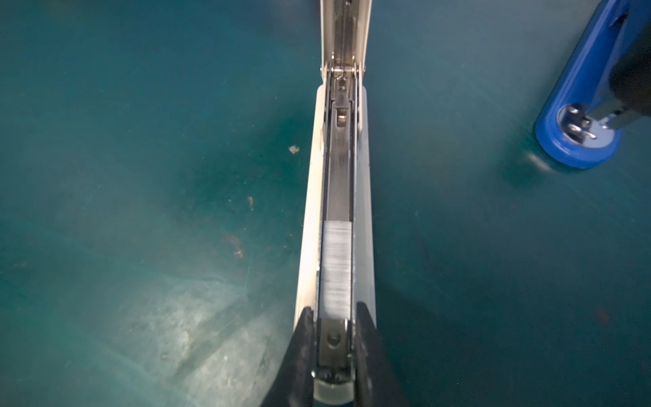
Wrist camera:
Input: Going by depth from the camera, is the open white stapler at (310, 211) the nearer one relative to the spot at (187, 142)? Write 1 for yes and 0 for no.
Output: 1
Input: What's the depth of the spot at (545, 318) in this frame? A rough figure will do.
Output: 10 centimetres
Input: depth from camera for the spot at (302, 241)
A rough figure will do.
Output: 12 centimetres
